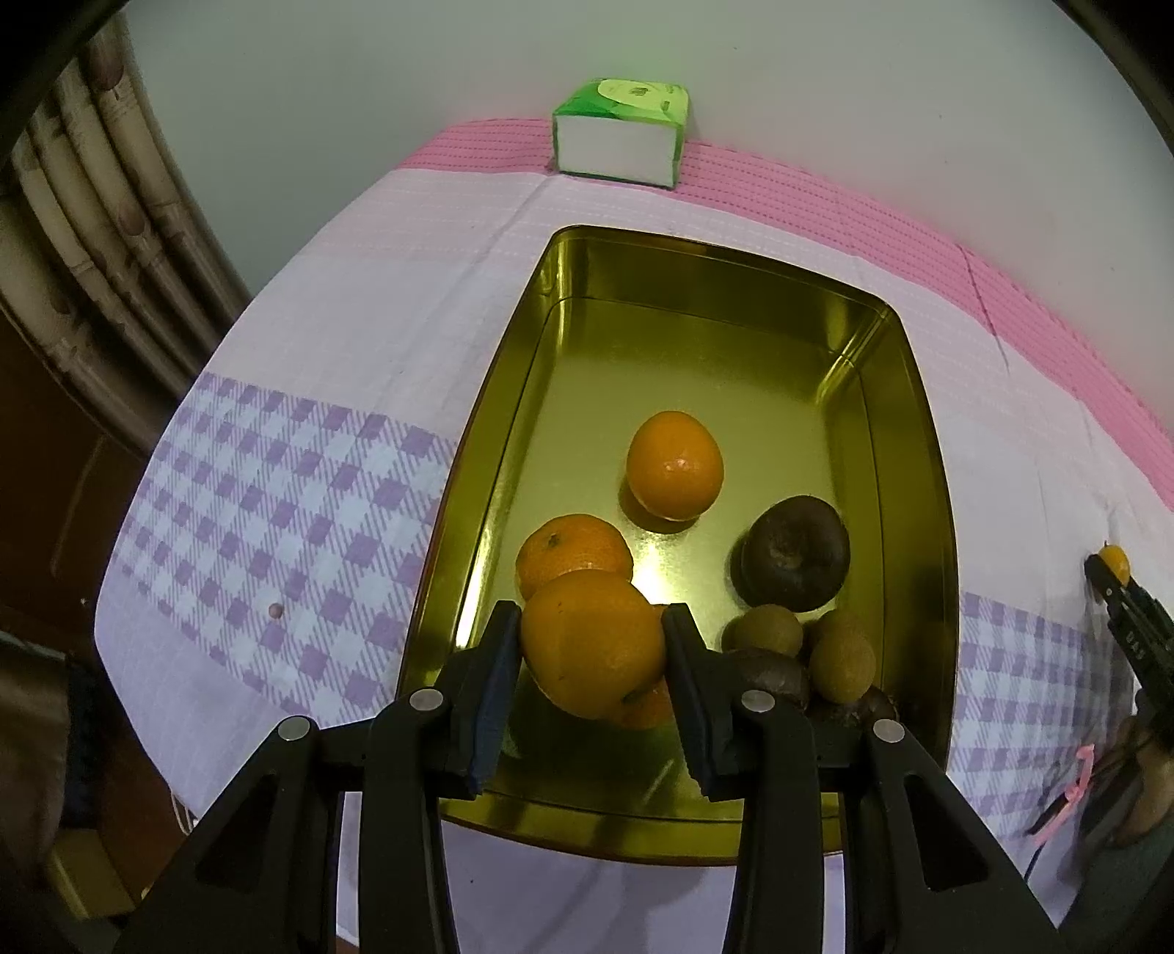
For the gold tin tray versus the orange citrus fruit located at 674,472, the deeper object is the gold tin tray.
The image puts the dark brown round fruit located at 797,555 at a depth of 6 in.
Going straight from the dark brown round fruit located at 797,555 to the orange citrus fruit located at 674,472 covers 2 in.
